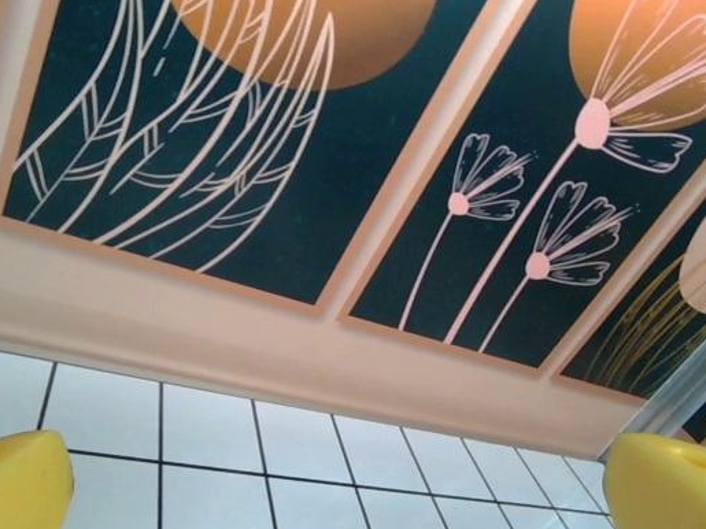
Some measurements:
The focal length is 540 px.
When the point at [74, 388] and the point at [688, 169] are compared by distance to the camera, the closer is the point at [74, 388].
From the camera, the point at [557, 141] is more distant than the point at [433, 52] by 8.6 centimeters.
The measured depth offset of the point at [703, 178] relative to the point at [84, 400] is 18.0 centimeters.
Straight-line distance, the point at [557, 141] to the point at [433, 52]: 17.4 centimeters.
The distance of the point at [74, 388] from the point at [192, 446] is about 11.9 centimeters.
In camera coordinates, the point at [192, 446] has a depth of 49.1 centimeters.
